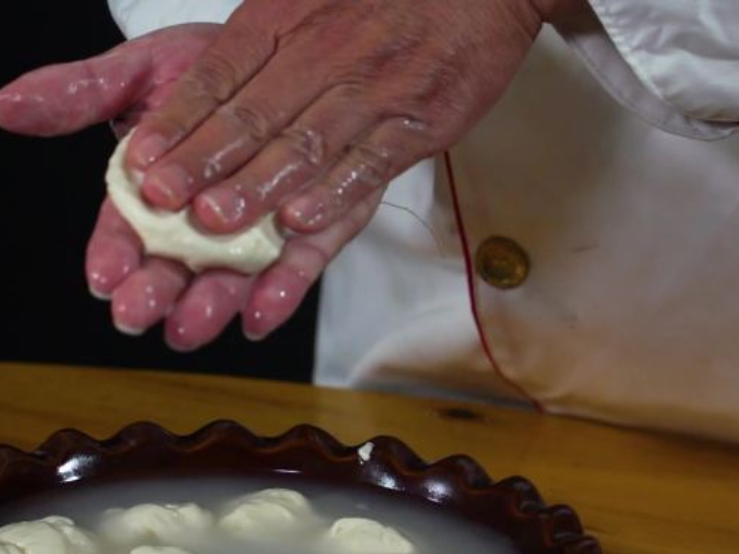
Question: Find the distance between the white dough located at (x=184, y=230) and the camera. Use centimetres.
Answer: 102.2 cm.

